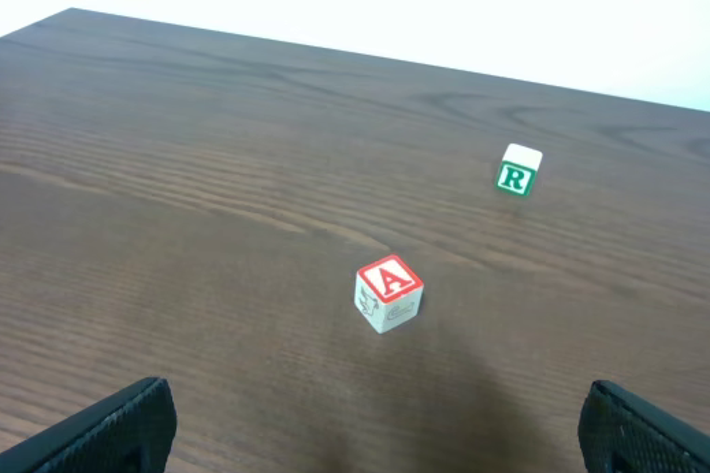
Prompt: Along the gripper's pointing direction, would the block seen at (x=390, y=286) lie beyond a 94 mm advance? True or false?
Response: True

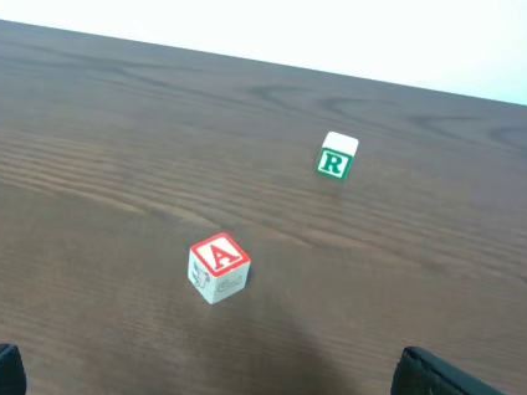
Prompt: Along the gripper's pointing direction, would the block seen at (x=218, y=256) lie beyond a 90 mm advance? True or false?
Response: True

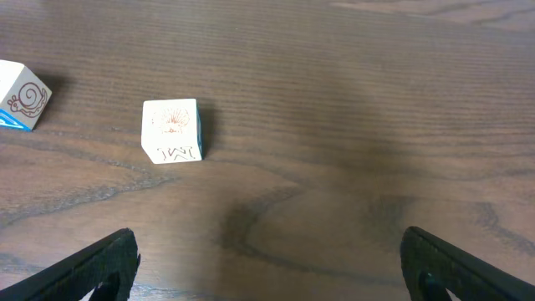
Prompt: Along the gripper's pointing direction, would the block seen at (x=25, y=93) lie beyond a 100 mm advance? True or false?
Response: False

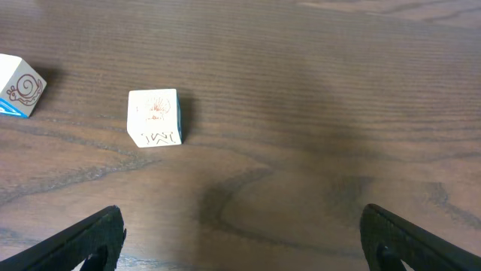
Prompt: Along the gripper's pointing direction, would the block seen at (x=22, y=83) lie beyond a 66 mm advance? True or false?
Response: True

